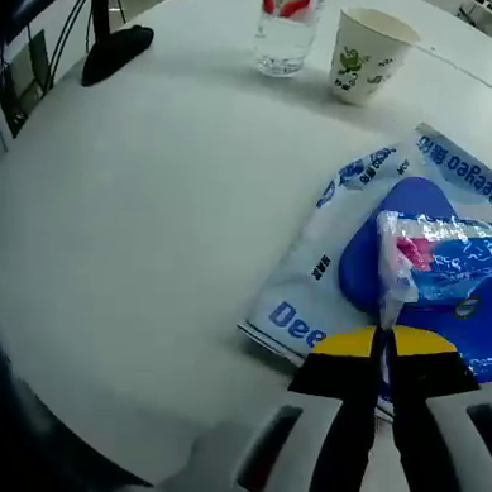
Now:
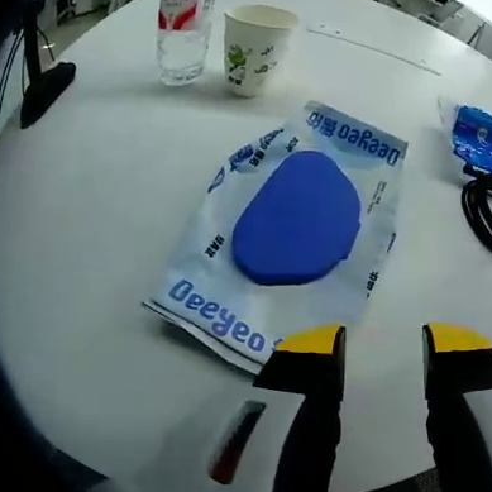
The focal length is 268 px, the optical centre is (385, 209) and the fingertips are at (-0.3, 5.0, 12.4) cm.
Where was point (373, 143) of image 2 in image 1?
[480, 179]
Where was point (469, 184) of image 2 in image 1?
out of view
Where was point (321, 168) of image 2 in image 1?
[432, 198]
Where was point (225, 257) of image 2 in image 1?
[332, 282]
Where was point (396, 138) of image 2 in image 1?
out of view
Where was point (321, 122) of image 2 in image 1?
[432, 148]
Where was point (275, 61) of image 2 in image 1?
[389, 74]
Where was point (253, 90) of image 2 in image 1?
[360, 99]
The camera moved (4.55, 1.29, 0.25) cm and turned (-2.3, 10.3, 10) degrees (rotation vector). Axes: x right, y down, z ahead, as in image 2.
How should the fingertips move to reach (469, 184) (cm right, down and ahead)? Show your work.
Match in image 1: out of view, so can't triangulate
Depth by eye ~ 29.5 cm
Right of the camera ~ 9.6 cm
Down from the camera ~ -2.9 cm
Offset = (right, down, depth) - fingertips = (9.6, -2.9, 29.5) - (-0.3, 5.0, 12.4) = (9.9, -7.9, 17.1) cm
Between the fingers? no
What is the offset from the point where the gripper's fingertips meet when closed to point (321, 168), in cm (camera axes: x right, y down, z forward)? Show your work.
Match in image 1: (432, 198)
Lens distortion: small
Corrected for the turn = (432, 198) rotated by (2.3, -10.3, -10) degrees = (380, 184)
Shift in x = 380 - 321 = 59 px
Pixels from centre = 380 - 385 = -5 px
Depth = (focal length * move right - pixels from centre * move ahead) / shift = (268 * 4.55 - (-5) * 0.25) / 59 = (1219.4 - (-1.25)) / 59 = 1220.65 / 59 = 20.7 cm
Right of the camera ~ -5.1 cm
Down from the camera ~ -3.2 cm
Offset = (right, down, depth) - fingertips = (-5.1, -3.2, 20.7) - (-0.3, 5.0, 12.4) = (-4.8, -8.2, 8.3) cm
Between the fingers? no
